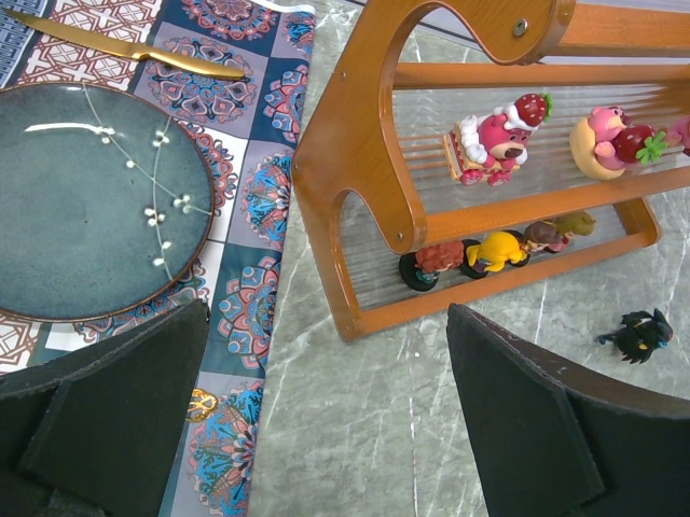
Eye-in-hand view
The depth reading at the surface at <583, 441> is 6.4cm.
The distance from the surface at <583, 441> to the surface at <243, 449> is 32.6cm.
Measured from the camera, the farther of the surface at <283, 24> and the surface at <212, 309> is the surface at <283, 24>.
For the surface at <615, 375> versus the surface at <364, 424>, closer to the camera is the surface at <364, 424>.
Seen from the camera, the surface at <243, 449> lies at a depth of 34.1cm.
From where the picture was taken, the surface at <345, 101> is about 30.9cm away.
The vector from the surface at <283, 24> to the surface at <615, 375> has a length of 59.0cm.
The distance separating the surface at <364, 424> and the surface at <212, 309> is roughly 17.5cm.
